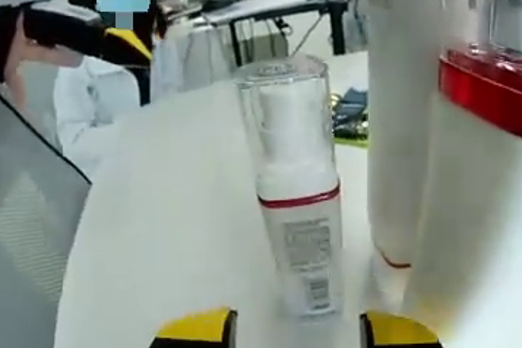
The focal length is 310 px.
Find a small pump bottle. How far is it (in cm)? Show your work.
Position in the image: (296, 187)
Edges: (256, 195), (338, 181)
Span in pixels = √((338 − 256)² + (195 − 181)²) = 83 px
True span ≈ 2.8 cm
Depth = focal length × true span ÷ span in pixels = 310 × 2.8 ÷ 83 = 10.5 cm
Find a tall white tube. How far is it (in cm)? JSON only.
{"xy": [404, 53], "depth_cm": 8.7}
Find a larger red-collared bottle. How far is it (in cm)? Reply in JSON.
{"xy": [511, 120], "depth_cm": 4.7}
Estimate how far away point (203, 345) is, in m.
0.08
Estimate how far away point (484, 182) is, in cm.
5.7
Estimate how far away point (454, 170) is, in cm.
6.6
